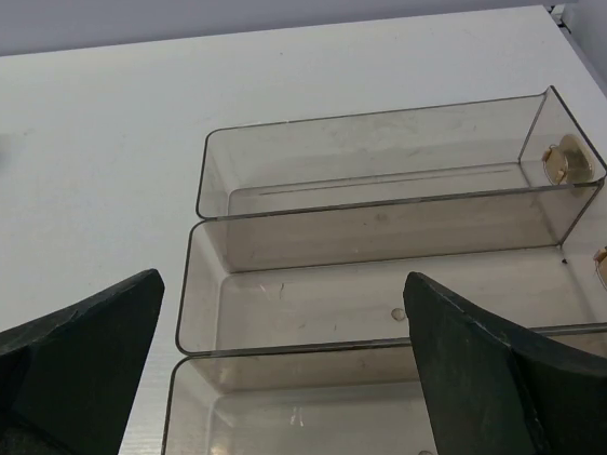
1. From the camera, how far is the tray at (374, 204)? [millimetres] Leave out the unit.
229
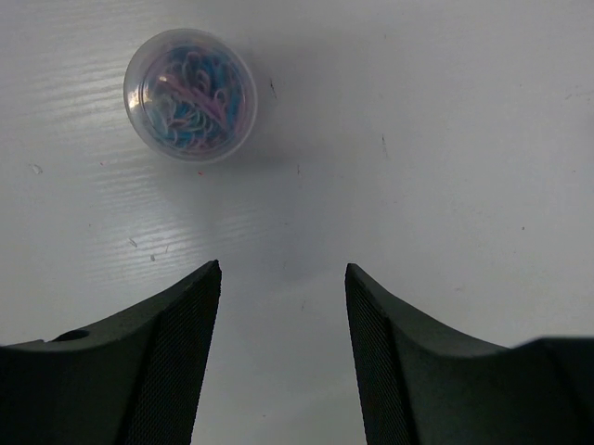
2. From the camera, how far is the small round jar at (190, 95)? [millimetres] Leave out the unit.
169
